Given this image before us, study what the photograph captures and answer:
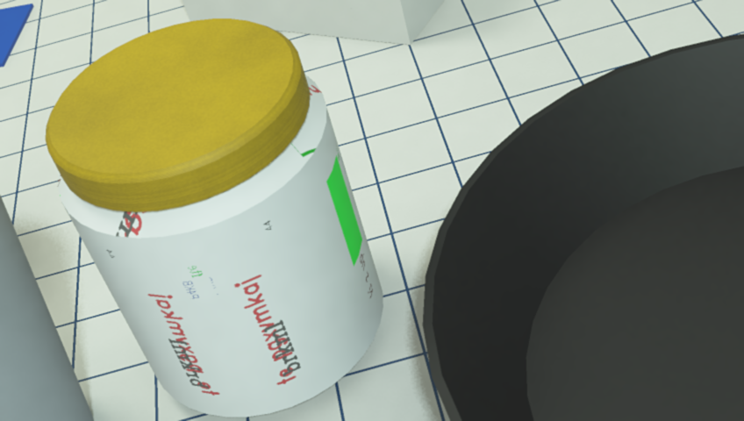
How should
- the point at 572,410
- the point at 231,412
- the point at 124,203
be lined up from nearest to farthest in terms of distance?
1. the point at 124,203
2. the point at 572,410
3. the point at 231,412

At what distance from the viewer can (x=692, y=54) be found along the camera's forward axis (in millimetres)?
406

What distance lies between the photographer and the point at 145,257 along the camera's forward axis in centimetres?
32.4

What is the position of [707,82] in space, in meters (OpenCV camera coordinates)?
(0.125, -0.048, 0.407)

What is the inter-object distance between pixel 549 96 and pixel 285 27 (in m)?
0.15

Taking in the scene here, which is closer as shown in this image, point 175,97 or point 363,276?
point 175,97

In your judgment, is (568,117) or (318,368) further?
(568,117)

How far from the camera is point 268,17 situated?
56.2cm

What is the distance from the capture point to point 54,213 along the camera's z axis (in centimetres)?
49.2

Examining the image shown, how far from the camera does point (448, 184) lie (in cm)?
44.8

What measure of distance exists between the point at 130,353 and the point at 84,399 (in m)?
0.03

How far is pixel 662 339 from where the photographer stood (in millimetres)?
361

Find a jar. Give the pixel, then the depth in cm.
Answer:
(219, 214), 31.6 cm

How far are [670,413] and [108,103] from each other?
0.651 feet

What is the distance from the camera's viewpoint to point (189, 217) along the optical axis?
1.037 ft

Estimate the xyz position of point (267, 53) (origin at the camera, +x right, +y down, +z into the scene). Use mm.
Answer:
(-32, -49, 340)

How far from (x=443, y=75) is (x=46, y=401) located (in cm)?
24.0

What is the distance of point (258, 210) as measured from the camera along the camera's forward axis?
32.0 cm
